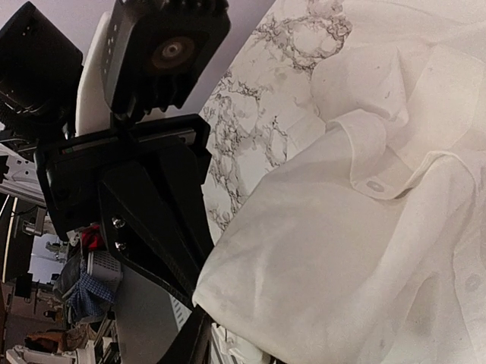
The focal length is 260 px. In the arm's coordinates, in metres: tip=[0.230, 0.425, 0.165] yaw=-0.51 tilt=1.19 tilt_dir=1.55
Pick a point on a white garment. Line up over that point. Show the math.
White garment: pixel (390, 174)
Going straight down, the gripper lands at: (375, 299)
Offset right in the picture: about 0.042 m
Offset up in the picture: about 0.084 m
Picture right, in the arm's axes = (cos(yaw), sin(yaw)) = (cos(-0.51), sin(-0.51)) = (0.873, -0.488)
Picture up, in the arm's axes = (-sin(yaw), cos(yaw)) = (0.488, 0.873)
Move = offset right * picture right + offset up * picture up = 0.042 * (0.873, -0.488) + 0.084 * (0.488, 0.873) = (0.078, 0.053) m
New position = tip + move = (0.230, 0.425) + (0.078, 0.053) = (0.308, 0.478) m
Length of the move = sqrt(0.078^2 + 0.053^2) = 0.094 m
Lined up before the move (within 0.02 m)? 0.094 >= 0.02, so no
